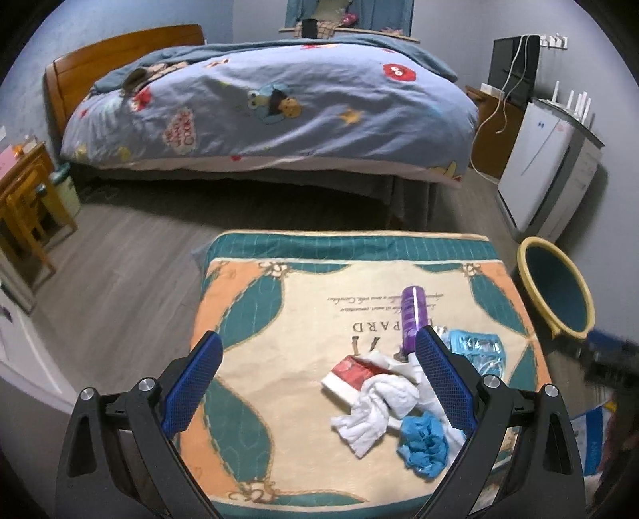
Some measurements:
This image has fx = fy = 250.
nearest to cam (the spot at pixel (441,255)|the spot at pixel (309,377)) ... the spot at pixel (309,377)
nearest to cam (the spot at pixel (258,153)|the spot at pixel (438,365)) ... the spot at pixel (438,365)
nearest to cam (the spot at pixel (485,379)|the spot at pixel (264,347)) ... the spot at pixel (485,379)
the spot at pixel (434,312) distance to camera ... 316 millimeters
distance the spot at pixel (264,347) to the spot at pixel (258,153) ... 494 millimeters
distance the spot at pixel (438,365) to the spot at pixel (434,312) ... 260 millimeters
